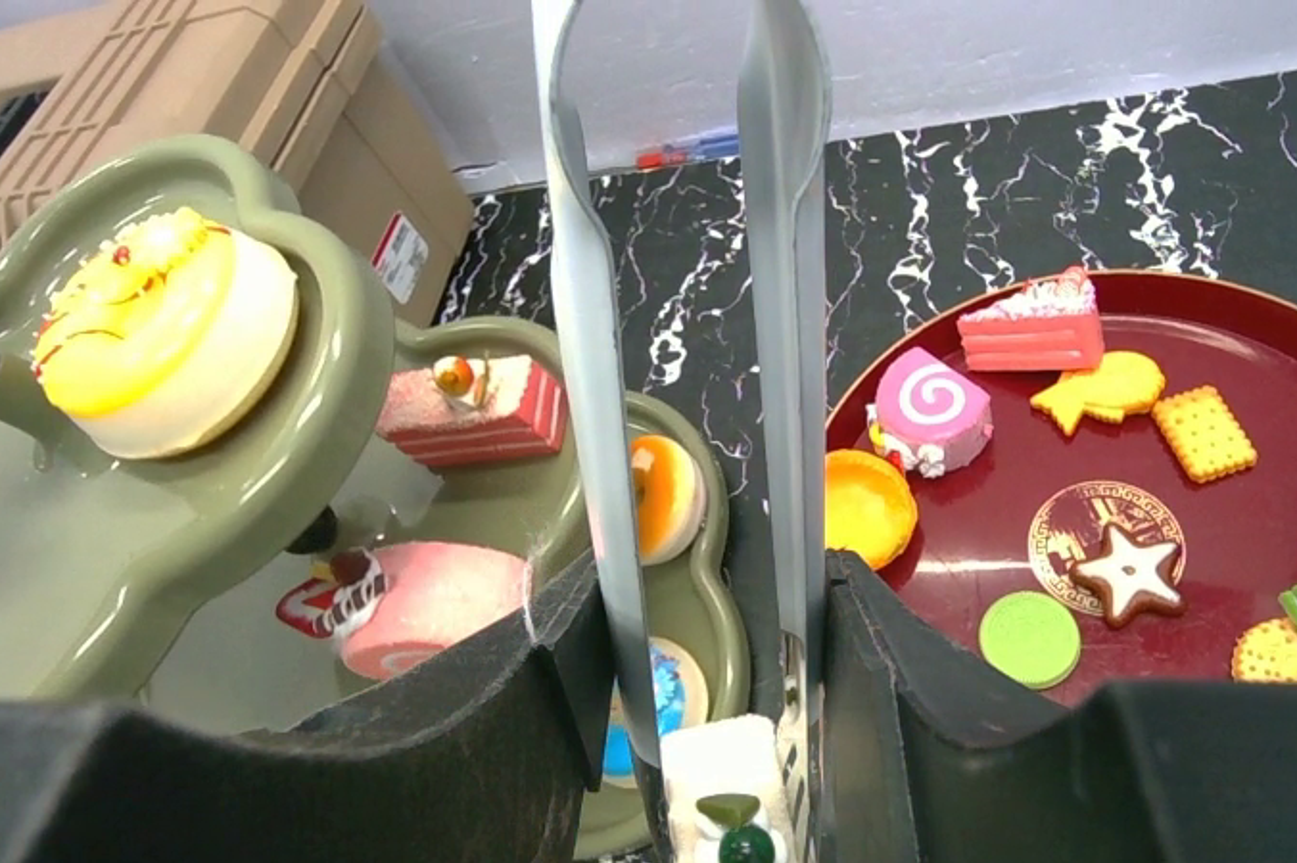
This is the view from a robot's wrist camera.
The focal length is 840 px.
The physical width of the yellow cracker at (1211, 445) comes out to 3.4 cm.
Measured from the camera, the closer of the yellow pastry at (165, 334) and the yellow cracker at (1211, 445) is the yellow pastry.
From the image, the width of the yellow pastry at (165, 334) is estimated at 6.4 cm.
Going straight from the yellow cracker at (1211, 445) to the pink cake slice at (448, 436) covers 34.3 cm.
